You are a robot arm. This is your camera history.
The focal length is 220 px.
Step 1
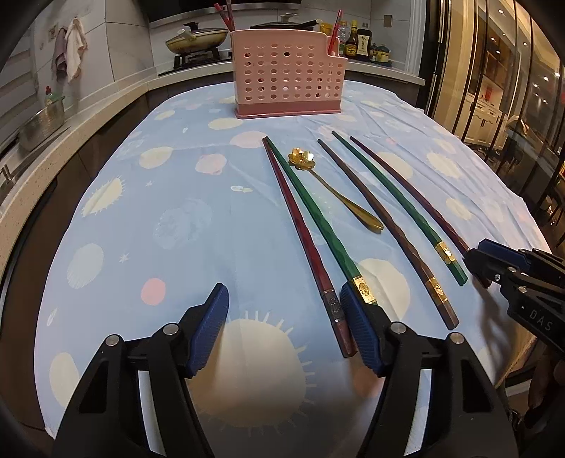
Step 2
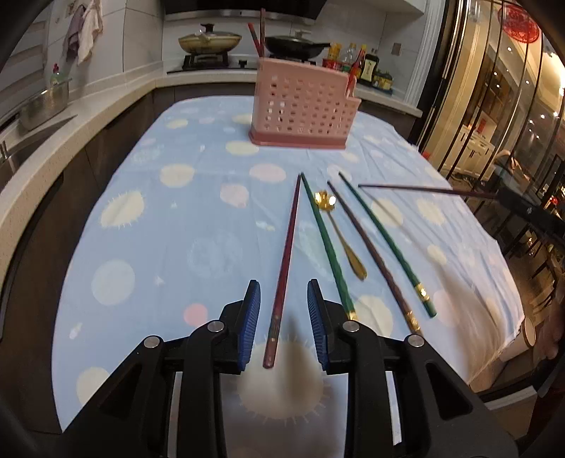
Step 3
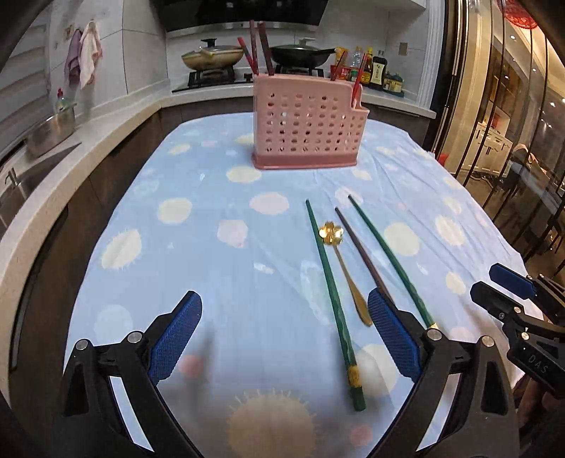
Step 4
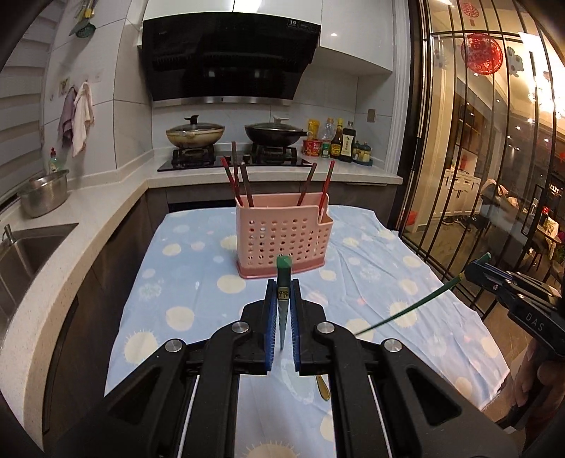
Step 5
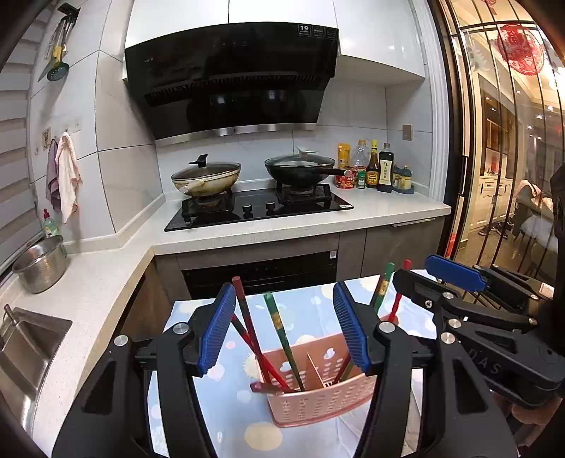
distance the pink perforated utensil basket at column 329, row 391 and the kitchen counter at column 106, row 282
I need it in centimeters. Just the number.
60.5

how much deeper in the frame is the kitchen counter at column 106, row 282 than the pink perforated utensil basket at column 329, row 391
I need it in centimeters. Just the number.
27.3

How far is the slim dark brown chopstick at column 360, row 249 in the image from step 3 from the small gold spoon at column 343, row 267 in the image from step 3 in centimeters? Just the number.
3.1

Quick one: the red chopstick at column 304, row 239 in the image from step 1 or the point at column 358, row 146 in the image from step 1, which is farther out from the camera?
point at column 358, row 146 in the image from step 1

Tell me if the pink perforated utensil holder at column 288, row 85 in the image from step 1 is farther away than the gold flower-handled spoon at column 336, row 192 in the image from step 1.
Yes

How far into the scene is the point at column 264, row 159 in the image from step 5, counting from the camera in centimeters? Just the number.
118.3

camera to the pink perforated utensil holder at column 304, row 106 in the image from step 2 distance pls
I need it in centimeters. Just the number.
30.8

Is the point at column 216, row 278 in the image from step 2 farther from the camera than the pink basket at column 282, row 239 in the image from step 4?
No

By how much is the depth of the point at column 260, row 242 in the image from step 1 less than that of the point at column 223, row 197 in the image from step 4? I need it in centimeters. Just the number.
75.6

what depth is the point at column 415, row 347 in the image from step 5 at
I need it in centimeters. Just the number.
7.0

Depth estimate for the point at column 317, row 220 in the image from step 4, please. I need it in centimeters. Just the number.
39.4

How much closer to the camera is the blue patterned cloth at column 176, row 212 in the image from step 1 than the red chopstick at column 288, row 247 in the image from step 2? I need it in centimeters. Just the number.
4.0

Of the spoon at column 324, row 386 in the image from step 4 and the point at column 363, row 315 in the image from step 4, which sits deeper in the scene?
point at column 363, row 315 in the image from step 4

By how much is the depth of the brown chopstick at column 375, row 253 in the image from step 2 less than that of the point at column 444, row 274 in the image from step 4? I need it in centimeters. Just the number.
71.3

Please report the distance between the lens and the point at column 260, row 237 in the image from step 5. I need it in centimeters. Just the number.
71.5

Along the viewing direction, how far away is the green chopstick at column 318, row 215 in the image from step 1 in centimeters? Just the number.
16.4

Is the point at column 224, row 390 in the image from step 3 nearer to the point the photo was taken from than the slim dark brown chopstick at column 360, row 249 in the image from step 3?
Yes

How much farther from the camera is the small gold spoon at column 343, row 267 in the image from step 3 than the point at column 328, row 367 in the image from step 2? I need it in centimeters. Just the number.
14.3

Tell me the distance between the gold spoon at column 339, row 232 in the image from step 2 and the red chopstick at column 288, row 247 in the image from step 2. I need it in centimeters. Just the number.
6.3

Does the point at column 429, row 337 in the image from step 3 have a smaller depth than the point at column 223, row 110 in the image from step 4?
Yes

